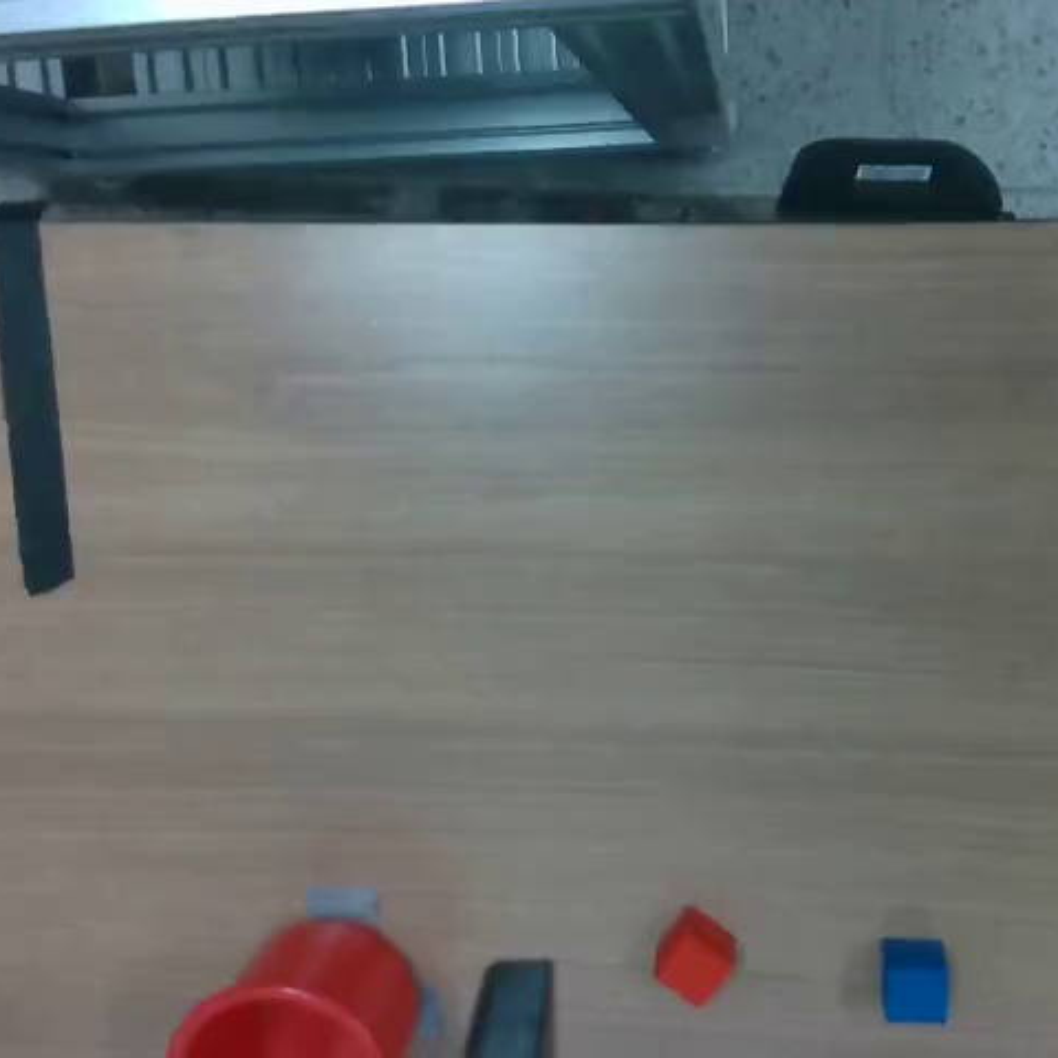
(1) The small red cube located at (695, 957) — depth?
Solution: 574 mm
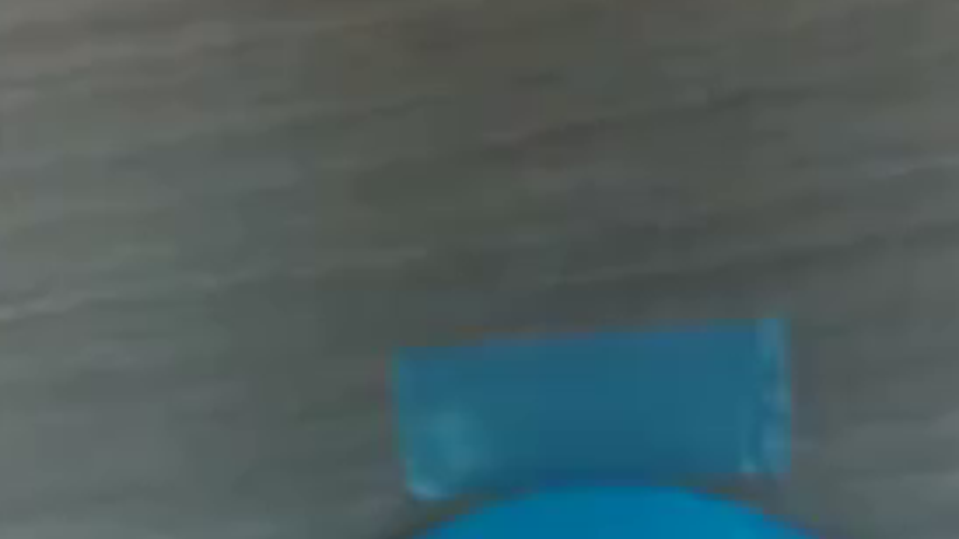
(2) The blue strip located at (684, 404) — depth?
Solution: 243 mm
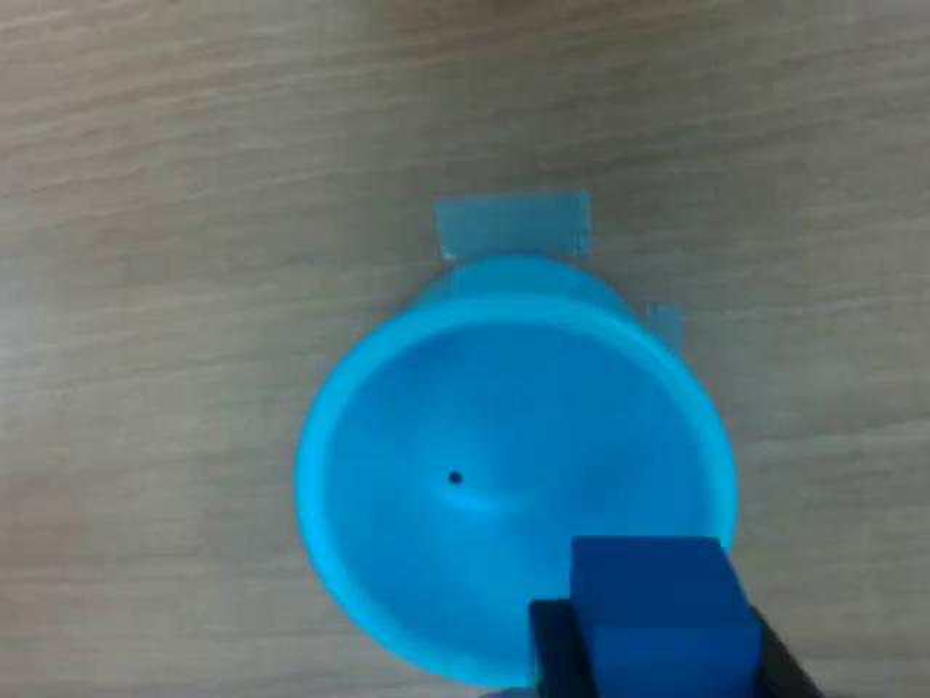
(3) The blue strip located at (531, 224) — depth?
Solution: 256 mm
